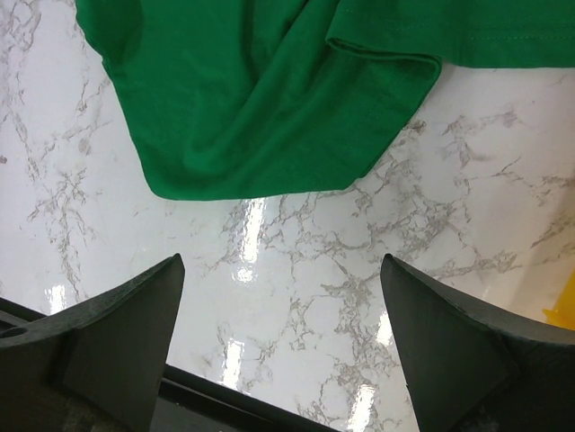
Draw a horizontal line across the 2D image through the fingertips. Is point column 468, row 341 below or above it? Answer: Below.
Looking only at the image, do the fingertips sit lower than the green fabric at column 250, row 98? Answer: Yes.
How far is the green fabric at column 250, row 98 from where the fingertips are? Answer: About 4.4 inches.
